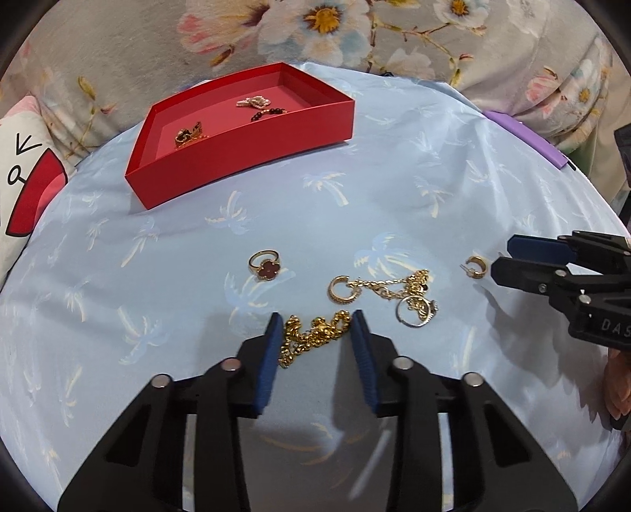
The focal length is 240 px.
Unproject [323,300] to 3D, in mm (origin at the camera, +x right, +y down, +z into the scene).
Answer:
(5, 26, 138)

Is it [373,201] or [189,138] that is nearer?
[373,201]

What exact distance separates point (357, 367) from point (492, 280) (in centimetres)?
11.6

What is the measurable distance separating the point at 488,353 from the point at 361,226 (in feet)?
0.410

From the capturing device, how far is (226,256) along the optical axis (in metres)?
0.160

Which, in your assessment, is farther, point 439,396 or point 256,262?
point 256,262

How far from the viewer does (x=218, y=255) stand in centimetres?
16.1

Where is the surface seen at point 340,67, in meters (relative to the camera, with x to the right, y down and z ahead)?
(0.050, -0.385, 0.385)

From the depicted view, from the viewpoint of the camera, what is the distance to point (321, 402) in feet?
0.332

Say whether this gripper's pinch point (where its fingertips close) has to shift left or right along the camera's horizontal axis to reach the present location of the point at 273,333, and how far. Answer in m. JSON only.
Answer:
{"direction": "left", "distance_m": 0.018}

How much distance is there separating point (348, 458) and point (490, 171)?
313 millimetres

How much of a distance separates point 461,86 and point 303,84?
404mm

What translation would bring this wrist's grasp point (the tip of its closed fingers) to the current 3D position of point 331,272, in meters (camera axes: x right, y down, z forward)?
(0.010, -0.024, 0.020)

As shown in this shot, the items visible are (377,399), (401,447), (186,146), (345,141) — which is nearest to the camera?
(401,447)

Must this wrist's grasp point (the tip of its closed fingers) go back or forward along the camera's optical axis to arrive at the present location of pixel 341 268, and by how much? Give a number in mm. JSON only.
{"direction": "forward", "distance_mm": 22}

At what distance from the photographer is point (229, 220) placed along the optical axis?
7.25 inches

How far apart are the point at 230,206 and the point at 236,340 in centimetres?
11.9

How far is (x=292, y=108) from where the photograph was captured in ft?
0.996

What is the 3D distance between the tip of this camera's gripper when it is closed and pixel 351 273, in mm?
38

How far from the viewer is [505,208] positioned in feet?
0.623

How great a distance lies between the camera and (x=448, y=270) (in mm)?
148

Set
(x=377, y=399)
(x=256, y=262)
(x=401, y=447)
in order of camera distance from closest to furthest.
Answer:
(x=401, y=447) → (x=377, y=399) → (x=256, y=262)

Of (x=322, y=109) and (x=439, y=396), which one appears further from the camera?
(x=322, y=109)

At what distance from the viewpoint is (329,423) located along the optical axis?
0.094 m

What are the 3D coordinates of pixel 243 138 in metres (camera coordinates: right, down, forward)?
(-0.067, -0.108, 0.198)

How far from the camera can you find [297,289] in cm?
14.3

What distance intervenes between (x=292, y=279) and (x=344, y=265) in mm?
34
